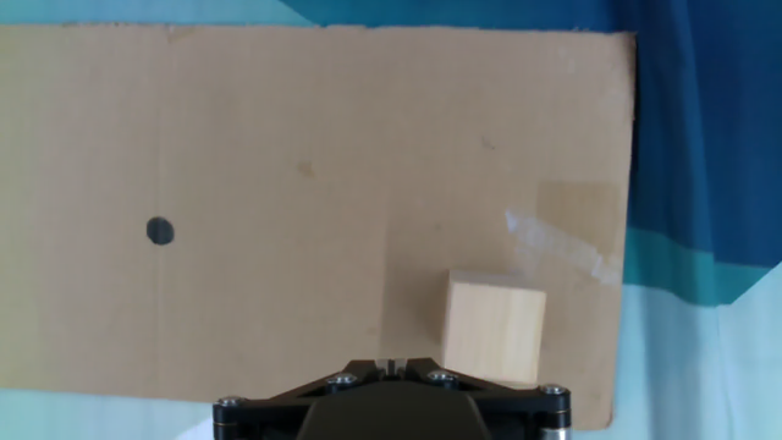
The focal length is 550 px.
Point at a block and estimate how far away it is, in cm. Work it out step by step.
Pixel: (495, 312)
Edges: (445, 324), (540, 334)
Apparent span = √((540 − 445)² + (334 − 324)²) = 96 px
Real span ≈ 6.1 cm
Distance = focal length × real span / apparent span = 550 × 6.1 / 96 = 34.9 cm
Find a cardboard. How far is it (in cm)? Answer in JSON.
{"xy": [357, 159], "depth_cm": 41.6}
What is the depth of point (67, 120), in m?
0.428
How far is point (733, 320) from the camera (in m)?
0.413
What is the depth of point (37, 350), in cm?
44.3
